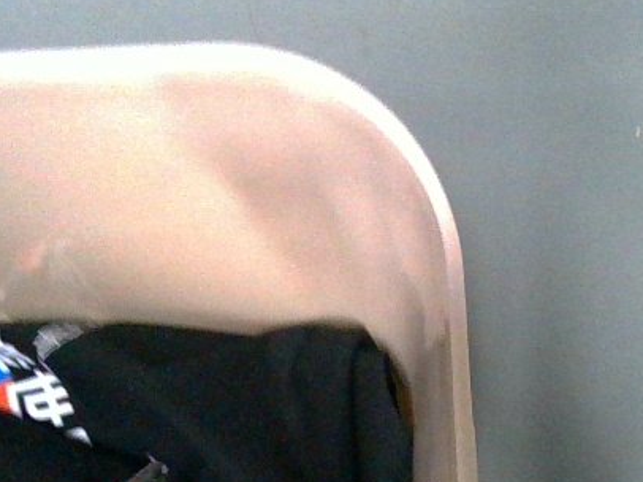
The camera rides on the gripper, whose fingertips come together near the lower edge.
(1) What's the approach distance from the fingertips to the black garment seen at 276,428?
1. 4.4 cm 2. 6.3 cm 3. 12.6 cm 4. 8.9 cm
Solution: 3
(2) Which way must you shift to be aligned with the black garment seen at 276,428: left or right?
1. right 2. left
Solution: 2
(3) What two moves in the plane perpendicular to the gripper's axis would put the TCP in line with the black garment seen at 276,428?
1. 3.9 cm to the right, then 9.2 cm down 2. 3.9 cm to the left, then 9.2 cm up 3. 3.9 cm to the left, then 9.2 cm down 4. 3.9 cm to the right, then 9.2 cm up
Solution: 3
